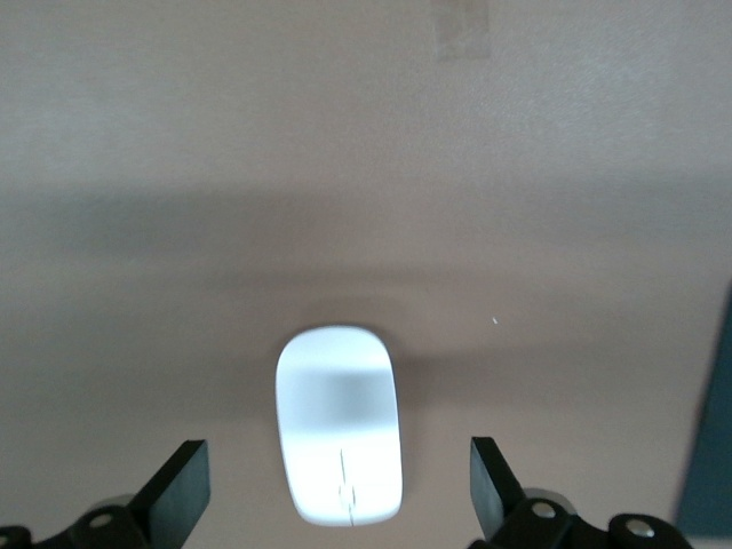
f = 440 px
Operator: How far are the mouse @ <339, 424> and pixel <553, 415> from each other?
Robot: Around 4.5 in.
Operator: what is distance between pixel <646, 301> and pixel <213, 272>
Robot: They're about 8.5 in apart.
Operator: How far away from the viewer does pixel <213, 272> sit?
Robot: I'd say 8.4 in.
Operator: What distance separates the mouse @ <339, 424> from the camera?
Robot: Depth: 8.7 in.
Operator: Estimate depth: pixel <464, 96>.
Robot: That's 7.6 in.
Operator: does the camera sit more than 4.9 in from pixel <666, 504>
(Y/N)
Robot: Y
